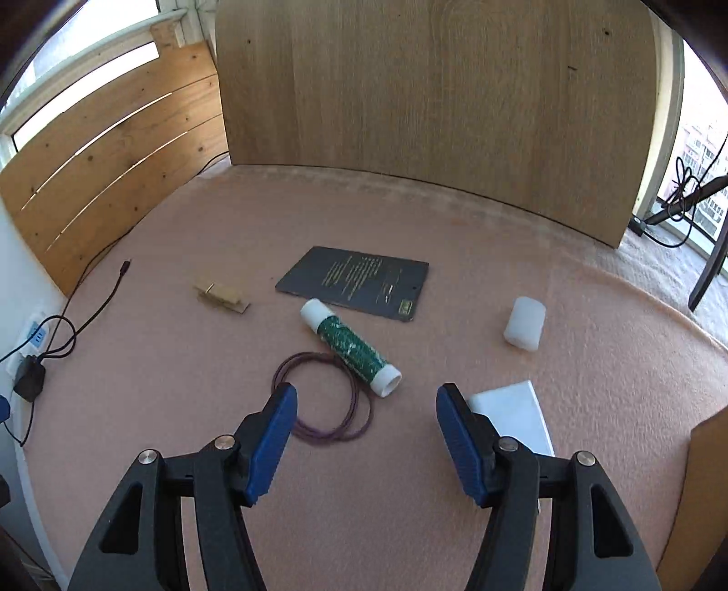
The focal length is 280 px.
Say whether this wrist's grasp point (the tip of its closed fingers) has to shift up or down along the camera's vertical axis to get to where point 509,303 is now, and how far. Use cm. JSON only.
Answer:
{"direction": "up", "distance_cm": 4.1}

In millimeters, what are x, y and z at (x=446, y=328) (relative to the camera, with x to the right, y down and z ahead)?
(52, 12, 174)

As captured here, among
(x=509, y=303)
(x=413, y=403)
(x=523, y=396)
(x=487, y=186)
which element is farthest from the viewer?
(x=487, y=186)

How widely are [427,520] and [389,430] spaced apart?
0.051 meters

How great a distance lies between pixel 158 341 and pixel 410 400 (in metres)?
0.210

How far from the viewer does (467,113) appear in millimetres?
209

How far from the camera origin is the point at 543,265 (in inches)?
7.73

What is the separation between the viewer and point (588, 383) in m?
0.134

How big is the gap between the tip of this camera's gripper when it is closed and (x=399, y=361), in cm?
4.0

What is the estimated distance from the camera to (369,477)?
0.120m

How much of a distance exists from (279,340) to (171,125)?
1.613 ft

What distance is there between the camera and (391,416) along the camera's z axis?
0.138 meters

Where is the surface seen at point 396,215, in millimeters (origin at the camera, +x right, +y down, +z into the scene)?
(30, -87, 249)

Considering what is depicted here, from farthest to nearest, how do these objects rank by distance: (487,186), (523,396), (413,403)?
(487,186), (413,403), (523,396)

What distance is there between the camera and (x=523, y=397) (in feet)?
0.363

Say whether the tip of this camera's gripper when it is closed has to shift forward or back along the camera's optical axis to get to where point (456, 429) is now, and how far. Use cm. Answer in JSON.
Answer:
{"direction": "back", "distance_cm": 4.2}

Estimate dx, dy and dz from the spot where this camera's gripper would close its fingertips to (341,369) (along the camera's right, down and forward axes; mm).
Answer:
(-15, -2, 29)

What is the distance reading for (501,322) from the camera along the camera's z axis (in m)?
0.171

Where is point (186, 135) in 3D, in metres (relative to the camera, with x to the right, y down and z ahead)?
(-0.337, -0.330, 0.377)

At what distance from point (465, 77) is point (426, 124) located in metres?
0.067

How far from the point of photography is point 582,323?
6.29 inches

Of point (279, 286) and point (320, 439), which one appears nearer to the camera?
point (320, 439)

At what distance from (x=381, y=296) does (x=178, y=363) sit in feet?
0.529

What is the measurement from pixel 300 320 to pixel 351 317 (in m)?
0.035

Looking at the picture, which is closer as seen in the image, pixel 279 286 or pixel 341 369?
pixel 341 369

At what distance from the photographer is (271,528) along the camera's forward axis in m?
0.106
